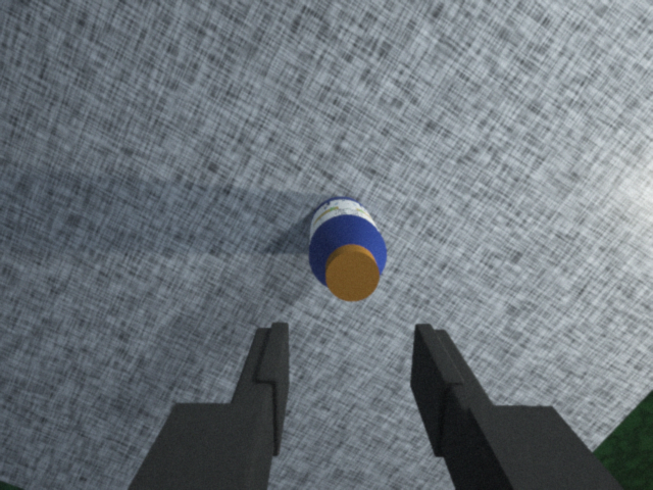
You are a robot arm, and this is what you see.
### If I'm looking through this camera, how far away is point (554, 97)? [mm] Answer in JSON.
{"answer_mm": 296}

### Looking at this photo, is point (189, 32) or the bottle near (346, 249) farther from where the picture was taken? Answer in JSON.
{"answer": "point (189, 32)"}

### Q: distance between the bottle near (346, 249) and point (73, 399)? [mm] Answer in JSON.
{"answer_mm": 331}

